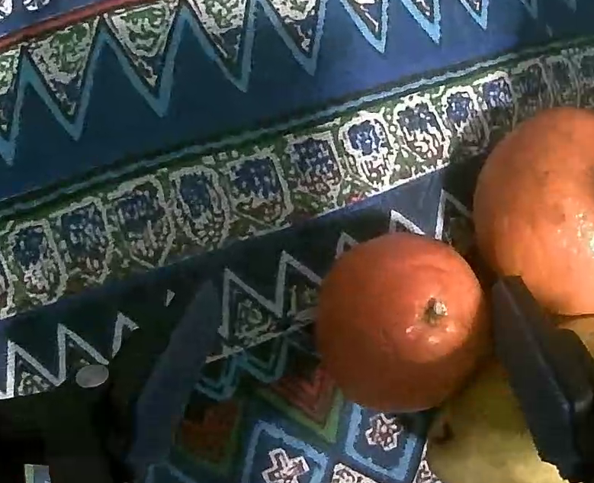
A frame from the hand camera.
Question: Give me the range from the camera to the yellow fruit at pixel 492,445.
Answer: ~10.1 cm

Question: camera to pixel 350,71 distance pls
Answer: ~14.1 cm

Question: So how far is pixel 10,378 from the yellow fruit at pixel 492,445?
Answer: ~13.4 cm

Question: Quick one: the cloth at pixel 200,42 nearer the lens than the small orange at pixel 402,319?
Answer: No

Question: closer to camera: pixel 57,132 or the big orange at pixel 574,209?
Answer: The big orange at pixel 574,209

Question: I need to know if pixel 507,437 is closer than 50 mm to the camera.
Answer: No

